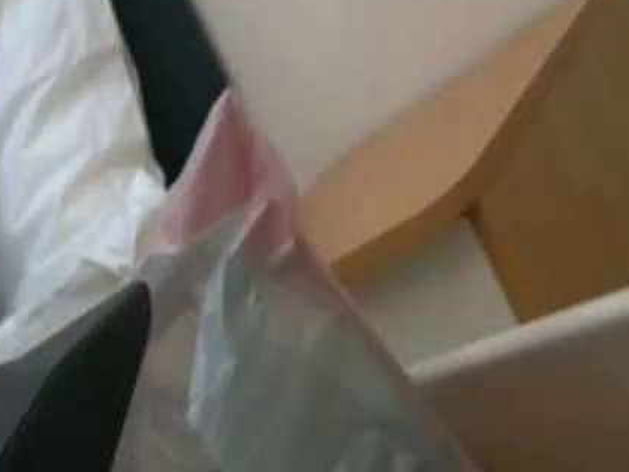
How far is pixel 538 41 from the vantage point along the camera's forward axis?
1.869 ft

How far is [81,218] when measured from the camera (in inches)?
31.51

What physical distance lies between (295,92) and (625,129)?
0.440 meters

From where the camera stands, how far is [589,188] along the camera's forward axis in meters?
0.482

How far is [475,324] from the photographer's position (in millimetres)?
426

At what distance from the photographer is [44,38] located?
0.841 m

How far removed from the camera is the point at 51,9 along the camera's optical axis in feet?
2.782

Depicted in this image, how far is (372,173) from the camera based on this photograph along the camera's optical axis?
641 millimetres

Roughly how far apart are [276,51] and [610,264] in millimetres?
505

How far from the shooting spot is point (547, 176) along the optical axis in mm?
450

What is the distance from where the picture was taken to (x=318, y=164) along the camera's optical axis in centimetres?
91.0

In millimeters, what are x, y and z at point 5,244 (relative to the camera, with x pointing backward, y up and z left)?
(-831, -7, 334)

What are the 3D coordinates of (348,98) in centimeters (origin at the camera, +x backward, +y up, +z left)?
(-84.6, 12.0, -4.1)

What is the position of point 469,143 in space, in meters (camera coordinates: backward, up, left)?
(-0.450, 0.044, -0.098)
